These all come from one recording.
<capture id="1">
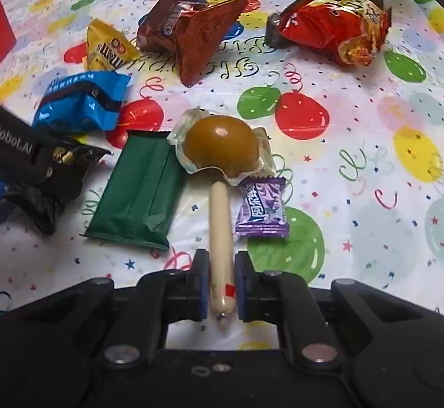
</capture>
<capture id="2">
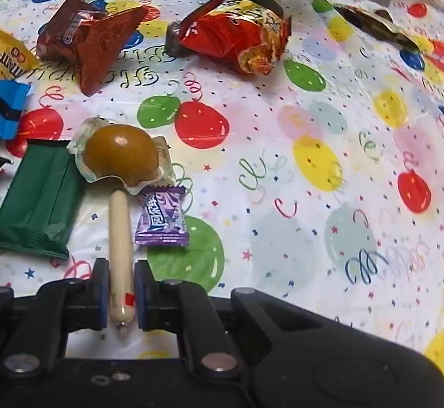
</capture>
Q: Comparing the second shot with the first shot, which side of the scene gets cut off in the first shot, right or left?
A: right
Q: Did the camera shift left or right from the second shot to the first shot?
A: left
